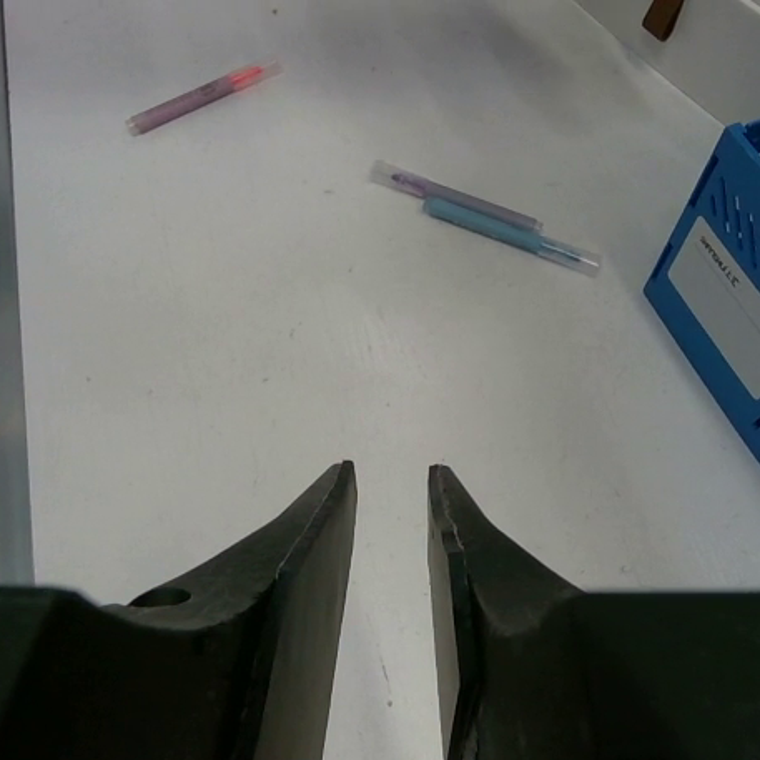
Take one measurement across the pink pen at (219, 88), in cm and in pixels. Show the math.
True size ≈ 12.1 cm
Endpoints: (128, 128), (278, 63)
Apparent size = √((278 - 128)² + (128 - 63)²) = 163 px
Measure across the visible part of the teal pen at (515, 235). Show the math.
True size ≈ 11.7 cm
Endpoints: (424, 201), (597, 266)
Apparent size = √((597 - 424)² + (266 - 201)²) = 185 px
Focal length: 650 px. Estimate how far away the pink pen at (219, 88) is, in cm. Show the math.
Depth = focal length · true size / apparent size = 650 · 12.1 / 163 = 48.3 cm
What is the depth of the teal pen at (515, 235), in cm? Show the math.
Depth = focal length · true size / apparent size = 650 · 11.7 / 185 = 41.1 cm
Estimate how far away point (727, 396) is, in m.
0.358
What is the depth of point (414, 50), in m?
0.498
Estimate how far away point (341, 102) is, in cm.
47.2
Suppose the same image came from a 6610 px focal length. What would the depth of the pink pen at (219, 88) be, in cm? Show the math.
Depth = focal length · true size / apparent size = 6610 · 12.1 / 163 = 490.7 cm
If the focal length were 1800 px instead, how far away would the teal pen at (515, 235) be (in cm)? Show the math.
Depth = focal length · true size / apparent size = 1800 · 11.7 / 185 = 113.8 cm
